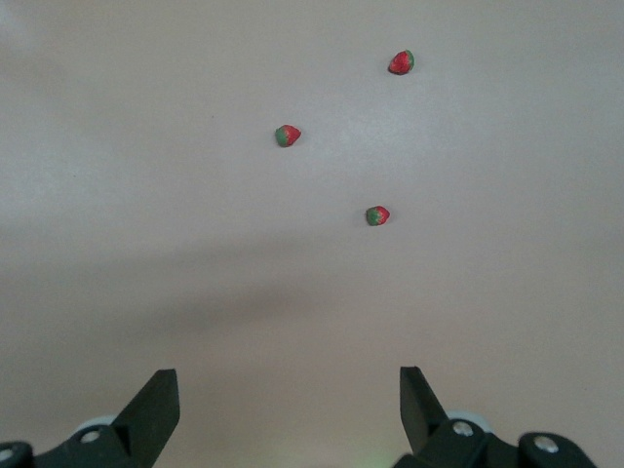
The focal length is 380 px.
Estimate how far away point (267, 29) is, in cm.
58.6
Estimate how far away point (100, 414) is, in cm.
67.8
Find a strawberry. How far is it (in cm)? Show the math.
Location: (402, 63)
Edge pixels: (393, 72), (411, 54)
Apparent size = √((411 - 393)² + (72 - 54)²) = 25 px
Actual size ≈ 3.7 cm
Distance from the camera = focal length × actual size / apparent size = 380 × 3.7 / 25 = 56.2 cm
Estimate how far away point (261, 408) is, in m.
0.678
